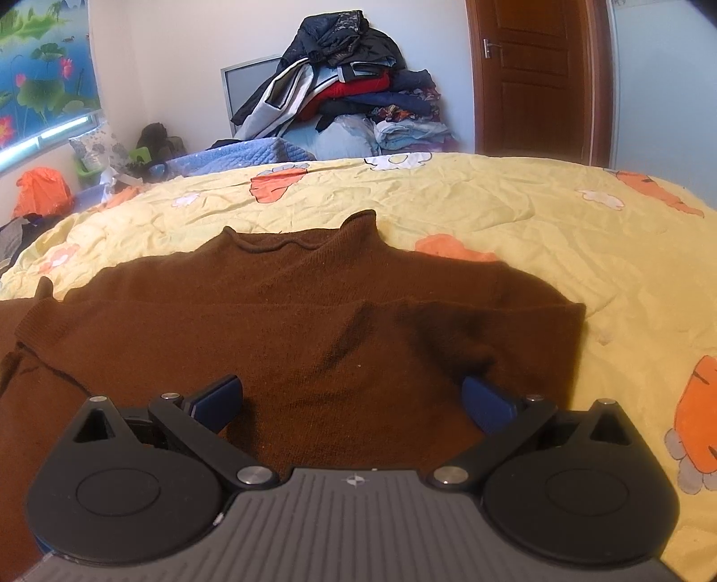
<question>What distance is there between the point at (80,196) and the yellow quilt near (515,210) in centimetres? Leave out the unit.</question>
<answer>153.5</answer>
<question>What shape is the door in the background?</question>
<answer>The door is a tall rectangle.</answer>
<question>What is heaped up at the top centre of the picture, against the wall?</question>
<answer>A pile of clothes.</answer>
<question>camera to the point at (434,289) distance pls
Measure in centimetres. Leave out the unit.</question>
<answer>20.4</answer>
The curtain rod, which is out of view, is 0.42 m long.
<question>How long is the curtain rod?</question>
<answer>0.42 m</answer>
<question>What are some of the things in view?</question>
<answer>A brown garment, a bed cover, piled clothes, a door and a gripper.</answer>
